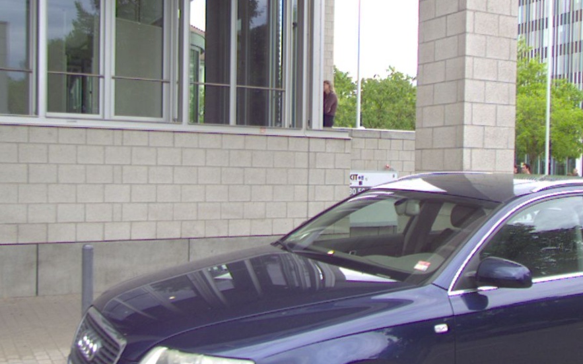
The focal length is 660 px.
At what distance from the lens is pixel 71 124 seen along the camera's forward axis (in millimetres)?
6733

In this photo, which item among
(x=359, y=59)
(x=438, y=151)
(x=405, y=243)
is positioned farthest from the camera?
(x=359, y=59)

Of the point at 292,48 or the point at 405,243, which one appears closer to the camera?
the point at 405,243

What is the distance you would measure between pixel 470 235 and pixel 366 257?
1.50m

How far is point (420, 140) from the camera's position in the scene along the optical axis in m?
6.52

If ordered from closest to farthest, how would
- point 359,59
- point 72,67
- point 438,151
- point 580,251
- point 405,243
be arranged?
point 580,251
point 405,243
point 438,151
point 72,67
point 359,59

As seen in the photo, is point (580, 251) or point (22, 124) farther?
point (22, 124)

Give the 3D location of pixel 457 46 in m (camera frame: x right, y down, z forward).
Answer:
(1.49, -1.19, 6.12)

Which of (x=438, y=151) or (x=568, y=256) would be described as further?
(x=438, y=151)

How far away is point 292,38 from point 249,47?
3.18 metres

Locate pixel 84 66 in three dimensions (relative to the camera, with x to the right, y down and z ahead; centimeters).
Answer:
(-244, -132, 753)

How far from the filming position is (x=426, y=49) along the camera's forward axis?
645cm

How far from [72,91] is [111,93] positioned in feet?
3.07

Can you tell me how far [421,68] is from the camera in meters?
6.51

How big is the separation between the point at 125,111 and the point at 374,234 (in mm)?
4800

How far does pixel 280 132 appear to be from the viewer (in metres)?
8.03

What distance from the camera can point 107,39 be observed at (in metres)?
7.36

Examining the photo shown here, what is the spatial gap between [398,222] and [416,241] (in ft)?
0.62

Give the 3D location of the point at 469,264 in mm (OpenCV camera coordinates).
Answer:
(1200, 541, 4602)

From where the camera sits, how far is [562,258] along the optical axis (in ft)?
13.0

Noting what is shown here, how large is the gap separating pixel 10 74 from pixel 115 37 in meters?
1.39

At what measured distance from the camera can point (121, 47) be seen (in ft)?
27.5

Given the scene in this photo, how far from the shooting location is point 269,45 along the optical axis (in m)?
9.31
